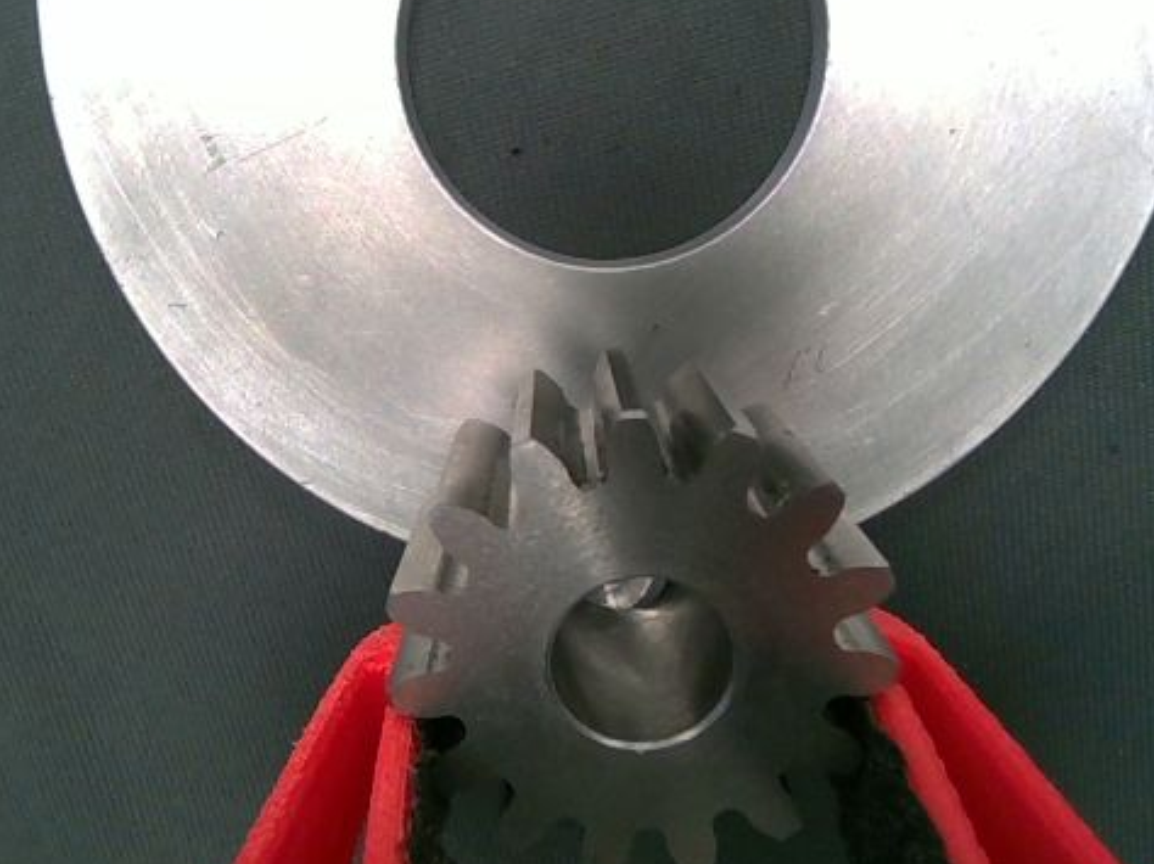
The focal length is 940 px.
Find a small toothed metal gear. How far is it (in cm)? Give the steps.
Position in the image: (653, 619)
Edges: (502, 822), (769, 412)
Size in the image = sqrt((769 - 502)^2 + (822 - 412)^2) = 489 px
Actual size ≈ 4.4 cm
Depth = focal length * actual size / size in the image = 940 * 4.4 / 489 = 8.5 cm
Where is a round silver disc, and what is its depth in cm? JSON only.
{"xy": [953, 212], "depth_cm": 11.9}
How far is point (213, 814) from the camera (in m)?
0.150
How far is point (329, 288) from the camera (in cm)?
12.3
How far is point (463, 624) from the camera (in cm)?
7.5
